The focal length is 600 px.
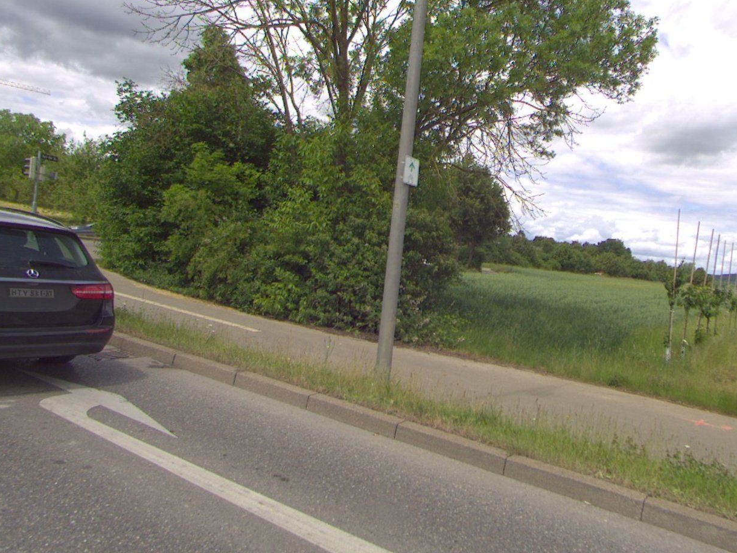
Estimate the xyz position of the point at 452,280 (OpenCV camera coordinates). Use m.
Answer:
(2.04, 0.10, 14.25)

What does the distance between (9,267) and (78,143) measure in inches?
2255

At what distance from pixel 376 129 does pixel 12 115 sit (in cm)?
6605

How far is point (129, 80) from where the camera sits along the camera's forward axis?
18.7m

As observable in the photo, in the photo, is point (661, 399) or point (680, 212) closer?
point (661, 399)

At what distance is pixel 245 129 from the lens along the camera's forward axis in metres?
17.5

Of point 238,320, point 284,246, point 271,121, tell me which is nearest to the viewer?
point 238,320

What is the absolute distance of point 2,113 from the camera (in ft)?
219

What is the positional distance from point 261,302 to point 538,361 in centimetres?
614

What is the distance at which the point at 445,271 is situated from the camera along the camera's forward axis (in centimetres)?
1380

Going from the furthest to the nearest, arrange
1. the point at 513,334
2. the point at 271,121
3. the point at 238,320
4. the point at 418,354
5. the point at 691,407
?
the point at 271,121, the point at 513,334, the point at 238,320, the point at 418,354, the point at 691,407

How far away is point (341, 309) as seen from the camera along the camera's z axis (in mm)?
13541

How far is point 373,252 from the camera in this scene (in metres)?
13.3

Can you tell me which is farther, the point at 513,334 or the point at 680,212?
the point at 513,334

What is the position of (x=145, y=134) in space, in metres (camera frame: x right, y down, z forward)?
(-6.20, -3.82, 17.43)

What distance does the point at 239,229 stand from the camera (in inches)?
573

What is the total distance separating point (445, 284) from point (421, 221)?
1.98 meters

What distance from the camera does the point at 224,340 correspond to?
27.5ft

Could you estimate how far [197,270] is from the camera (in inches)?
613

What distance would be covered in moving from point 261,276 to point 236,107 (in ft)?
21.1

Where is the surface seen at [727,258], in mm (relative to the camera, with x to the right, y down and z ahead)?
(11824, -585, 18502)

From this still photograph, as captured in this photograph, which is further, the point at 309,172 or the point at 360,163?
the point at 360,163

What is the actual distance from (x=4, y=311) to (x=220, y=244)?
941 cm
